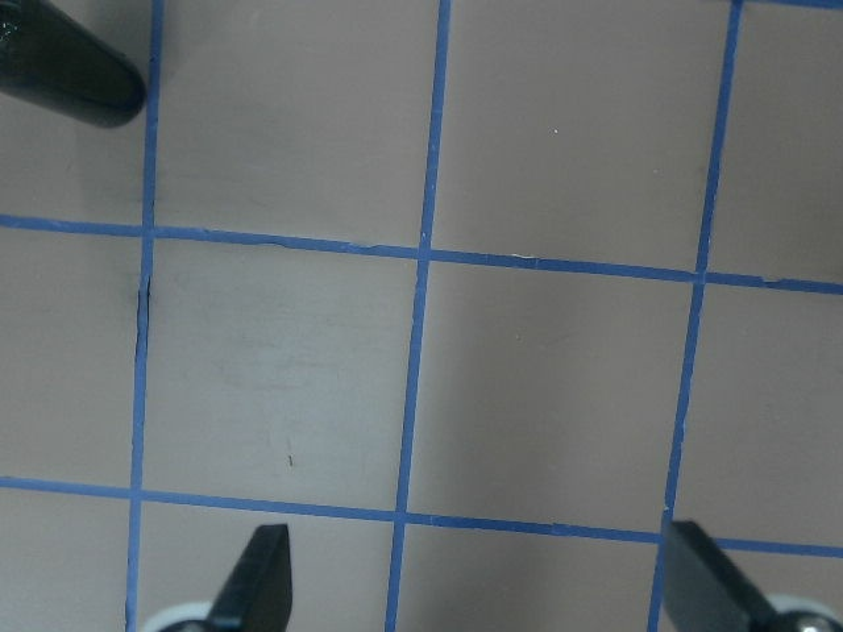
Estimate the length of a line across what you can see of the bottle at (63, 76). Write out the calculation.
Real size: about 6.1 cm
Endpoints: (51, 110), (81, 27)
Size in pixels = sqrt((81 - 51)^2 + (110 - 27)^2) = 88 px
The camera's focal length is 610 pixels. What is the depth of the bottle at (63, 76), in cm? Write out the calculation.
Depth = focal length * real size / size in pixels = 610 * 6.1 / 88 = 42.3 cm
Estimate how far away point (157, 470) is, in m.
0.549
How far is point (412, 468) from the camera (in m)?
0.546
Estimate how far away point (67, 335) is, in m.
0.538
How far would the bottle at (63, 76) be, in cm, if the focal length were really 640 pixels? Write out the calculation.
Depth = focal length * real size / size in pixels = 640 * 6.1 / 88 = 44.4 cm
